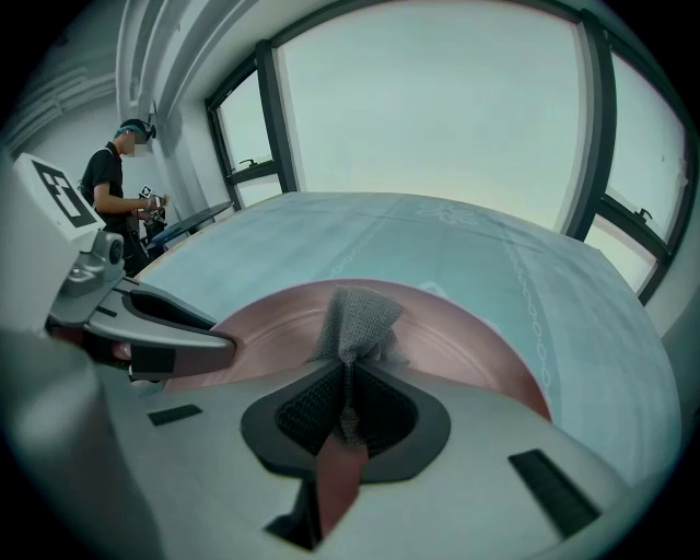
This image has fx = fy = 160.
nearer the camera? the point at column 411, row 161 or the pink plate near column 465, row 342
Looks like the pink plate near column 465, row 342.
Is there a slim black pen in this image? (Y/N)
N
